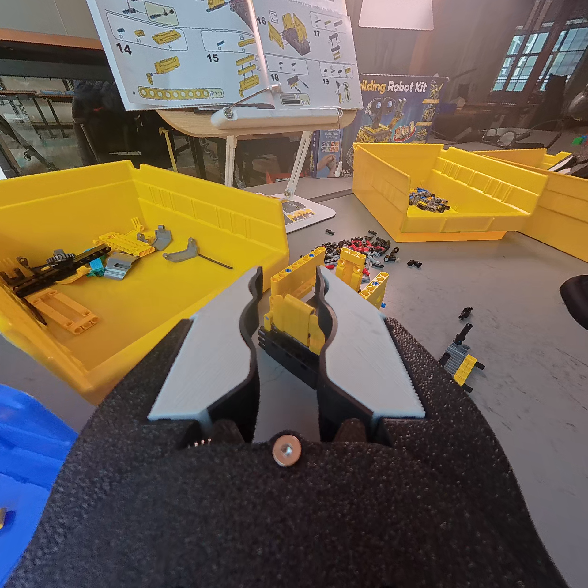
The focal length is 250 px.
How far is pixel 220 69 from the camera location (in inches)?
11.13

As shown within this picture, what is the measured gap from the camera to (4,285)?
0.895ft

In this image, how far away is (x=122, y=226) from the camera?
379 millimetres

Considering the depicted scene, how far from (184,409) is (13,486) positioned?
179mm

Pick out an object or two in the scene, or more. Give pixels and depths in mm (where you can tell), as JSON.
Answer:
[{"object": "printed kit box", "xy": [394, 108], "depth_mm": 619}, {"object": "large yellow bin", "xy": [222, 222], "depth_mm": 305}, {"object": "blue bin", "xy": [28, 445], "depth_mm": 108}, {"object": "open instruction booklet", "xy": [222, 50], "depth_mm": 280}, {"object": "grey table", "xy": [477, 318]}]

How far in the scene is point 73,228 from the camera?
1.082 feet

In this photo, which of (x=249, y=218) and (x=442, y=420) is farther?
(x=249, y=218)

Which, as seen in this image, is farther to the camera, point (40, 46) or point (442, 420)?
point (40, 46)

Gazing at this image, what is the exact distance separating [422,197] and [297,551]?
64.1 cm

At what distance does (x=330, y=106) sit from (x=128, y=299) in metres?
0.401

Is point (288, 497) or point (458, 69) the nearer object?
point (288, 497)

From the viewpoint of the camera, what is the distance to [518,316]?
0.904 feet

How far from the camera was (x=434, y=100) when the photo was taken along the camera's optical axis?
62.5 centimetres

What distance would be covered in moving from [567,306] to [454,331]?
0.514 feet

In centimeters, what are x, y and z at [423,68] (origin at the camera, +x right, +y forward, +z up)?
(32.4, 61.7, 56.4)

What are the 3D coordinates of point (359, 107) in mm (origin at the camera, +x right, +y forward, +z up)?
(112, 422, 319)

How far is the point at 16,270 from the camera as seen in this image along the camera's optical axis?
28.9cm

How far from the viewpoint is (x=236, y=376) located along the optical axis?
0.237 ft
